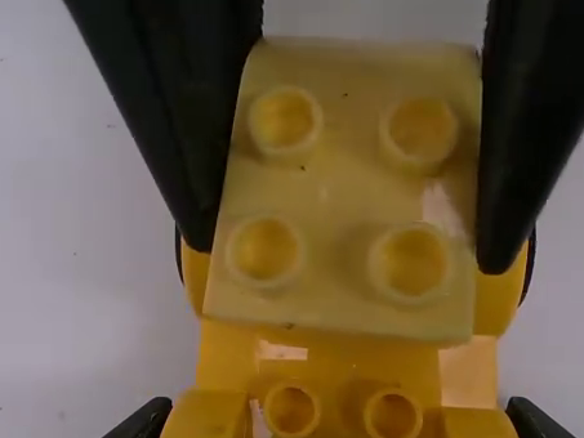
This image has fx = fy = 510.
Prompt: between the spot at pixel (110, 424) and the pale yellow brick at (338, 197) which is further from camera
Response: the spot at pixel (110, 424)

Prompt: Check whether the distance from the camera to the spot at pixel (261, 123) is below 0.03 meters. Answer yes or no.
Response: no

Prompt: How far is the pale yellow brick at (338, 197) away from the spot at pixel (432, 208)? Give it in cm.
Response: 1.2 centimeters

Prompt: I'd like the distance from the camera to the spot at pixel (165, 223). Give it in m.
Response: 0.117 meters

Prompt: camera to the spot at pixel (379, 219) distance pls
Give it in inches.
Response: 2.5 inches

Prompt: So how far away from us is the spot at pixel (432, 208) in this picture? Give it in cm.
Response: 6.2 centimeters

